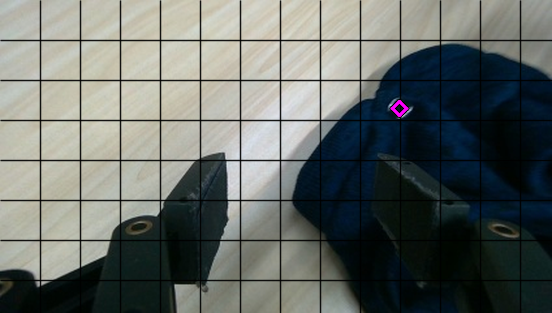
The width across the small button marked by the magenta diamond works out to 12 mm.
